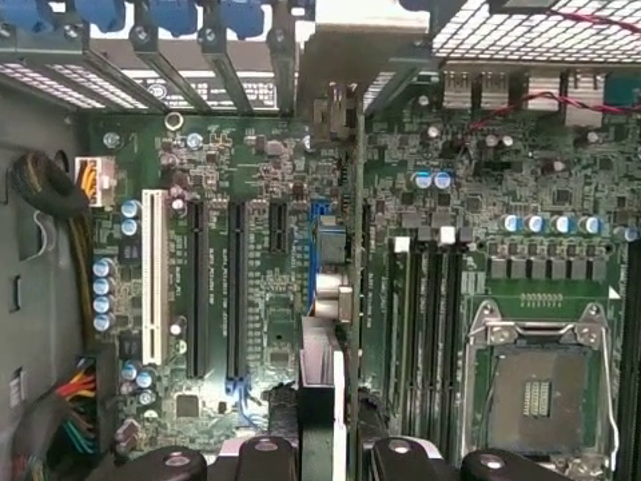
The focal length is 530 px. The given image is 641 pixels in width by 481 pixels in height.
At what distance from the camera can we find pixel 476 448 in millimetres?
277

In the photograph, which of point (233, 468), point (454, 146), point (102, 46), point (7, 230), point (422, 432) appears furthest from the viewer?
point (422, 432)

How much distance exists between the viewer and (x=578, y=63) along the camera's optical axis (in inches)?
9.12

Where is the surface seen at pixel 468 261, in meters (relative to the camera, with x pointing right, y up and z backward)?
(0.075, -0.011, -0.272)

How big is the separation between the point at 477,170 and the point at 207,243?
0.463ft

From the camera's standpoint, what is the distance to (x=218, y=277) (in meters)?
0.266

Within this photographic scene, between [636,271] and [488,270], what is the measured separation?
7.6 cm

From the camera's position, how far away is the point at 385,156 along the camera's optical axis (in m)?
0.267

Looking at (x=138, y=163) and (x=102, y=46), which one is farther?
(x=138, y=163)

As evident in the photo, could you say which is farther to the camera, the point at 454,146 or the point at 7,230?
the point at 454,146

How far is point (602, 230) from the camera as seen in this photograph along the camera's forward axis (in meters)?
0.274

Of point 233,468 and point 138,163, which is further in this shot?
point 138,163

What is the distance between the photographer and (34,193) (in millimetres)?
197

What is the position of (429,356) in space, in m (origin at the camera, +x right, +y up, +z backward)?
(0.056, -0.059, -0.272)

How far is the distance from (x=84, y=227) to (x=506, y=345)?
22.1 cm

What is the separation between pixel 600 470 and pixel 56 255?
297 mm

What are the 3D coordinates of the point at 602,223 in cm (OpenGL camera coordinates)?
(14.4, 0.8, -27.3)

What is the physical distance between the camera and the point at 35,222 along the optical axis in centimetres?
21.7

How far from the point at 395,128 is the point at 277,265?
0.299 feet

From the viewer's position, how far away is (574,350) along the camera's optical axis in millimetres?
276

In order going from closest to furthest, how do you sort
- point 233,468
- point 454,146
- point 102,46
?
1. point 233,468
2. point 102,46
3. point 454,146

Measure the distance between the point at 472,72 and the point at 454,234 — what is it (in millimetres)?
76

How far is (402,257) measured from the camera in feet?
0.847
